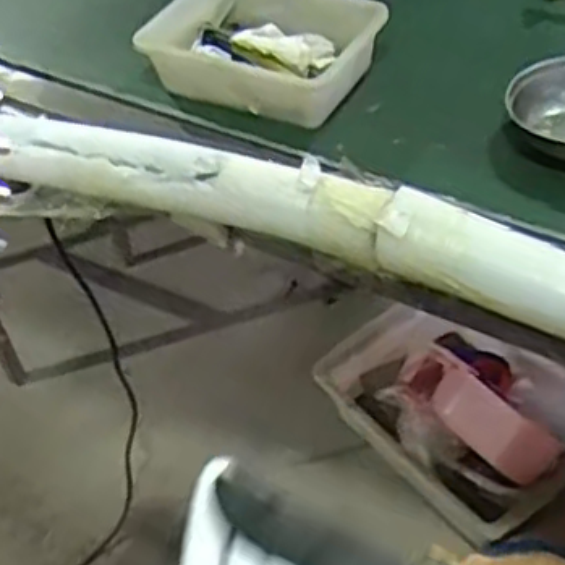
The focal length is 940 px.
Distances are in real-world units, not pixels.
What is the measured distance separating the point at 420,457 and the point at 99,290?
0.870 metres

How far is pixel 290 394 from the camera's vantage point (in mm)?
1762

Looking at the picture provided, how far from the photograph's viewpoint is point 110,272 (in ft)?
7.079

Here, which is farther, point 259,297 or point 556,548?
point 259,297

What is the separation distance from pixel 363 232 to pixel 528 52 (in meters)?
0.468

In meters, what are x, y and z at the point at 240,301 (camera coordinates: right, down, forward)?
(-0.091, 0.042, 2.094)

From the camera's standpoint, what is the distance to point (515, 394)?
1754 millimetres

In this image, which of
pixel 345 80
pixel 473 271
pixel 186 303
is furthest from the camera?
pixel 186 303

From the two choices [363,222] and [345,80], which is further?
[345,80]

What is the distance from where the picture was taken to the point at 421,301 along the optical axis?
938mm

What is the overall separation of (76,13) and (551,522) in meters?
1.102

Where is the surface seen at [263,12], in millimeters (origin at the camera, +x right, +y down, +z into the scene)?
(-23, -312, 1081)

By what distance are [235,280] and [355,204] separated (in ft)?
3.817

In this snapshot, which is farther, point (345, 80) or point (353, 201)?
point (345, 80)

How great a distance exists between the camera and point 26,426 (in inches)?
73.49

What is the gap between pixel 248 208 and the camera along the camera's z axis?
3.035ft

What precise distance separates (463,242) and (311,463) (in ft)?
3.367

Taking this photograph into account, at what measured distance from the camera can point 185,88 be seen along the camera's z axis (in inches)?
41.15

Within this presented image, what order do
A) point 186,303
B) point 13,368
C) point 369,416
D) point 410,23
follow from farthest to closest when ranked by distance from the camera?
point 186,303 → point 13,368 → point 369,416 → point 410,23

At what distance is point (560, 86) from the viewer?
99.1 cm

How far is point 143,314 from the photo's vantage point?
84.93 inches

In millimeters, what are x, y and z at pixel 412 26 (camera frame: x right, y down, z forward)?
(158, -313, 1131)

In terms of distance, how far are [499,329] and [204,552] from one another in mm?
525
